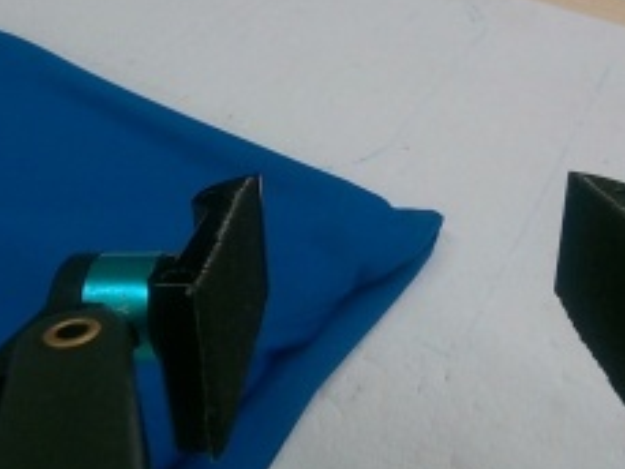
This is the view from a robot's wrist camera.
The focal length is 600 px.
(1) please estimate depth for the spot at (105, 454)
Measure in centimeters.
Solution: 5.3
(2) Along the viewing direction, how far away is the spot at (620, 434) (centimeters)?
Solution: 17.7
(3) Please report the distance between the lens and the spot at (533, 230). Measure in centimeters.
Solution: 23.4
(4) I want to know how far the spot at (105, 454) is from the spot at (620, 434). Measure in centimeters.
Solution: 17.4
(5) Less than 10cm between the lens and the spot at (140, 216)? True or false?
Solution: False.
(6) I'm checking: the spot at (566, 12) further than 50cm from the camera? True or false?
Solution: False.
